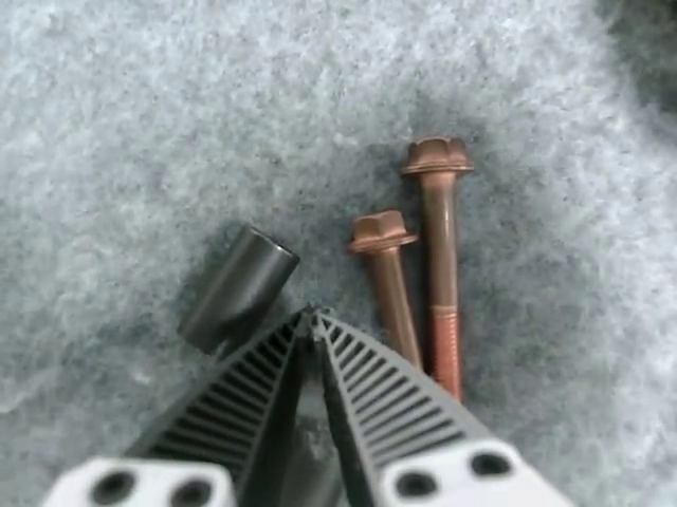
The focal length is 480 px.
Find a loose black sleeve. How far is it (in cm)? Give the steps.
Pixel: (238, 288)
Edges: (202, 350), (273, 240)
Apparent span = √((273 - 202)² + (350 - 240)²) = 131 px
Physical span ≈ 3.3 cm
Distance = focal length · physical span / apparent span = 480 · 3.3 / 131 = 12.1 cm
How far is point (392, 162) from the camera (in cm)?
13.7
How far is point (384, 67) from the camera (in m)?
0.137
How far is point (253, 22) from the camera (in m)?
0.136
